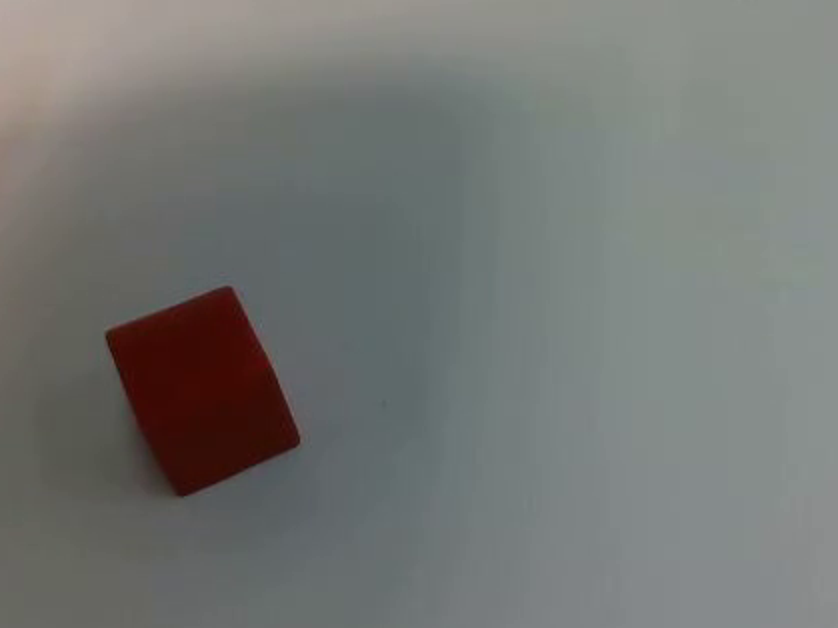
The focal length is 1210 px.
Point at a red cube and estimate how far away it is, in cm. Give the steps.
Location: (207, 399)
Endpoints: (170, 308), (236, 473)
Size in pixels = sqrt((236 - 170)**2 + (473 - 308)**2) = 178 px
True size ~ 6.8 cm
Depth = focal length * true size / size in pixels = 1210 * 6.8 / 178 = 46.2 cm
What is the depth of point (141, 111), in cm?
62.3
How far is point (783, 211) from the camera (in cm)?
55.9
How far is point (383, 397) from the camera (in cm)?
49.7
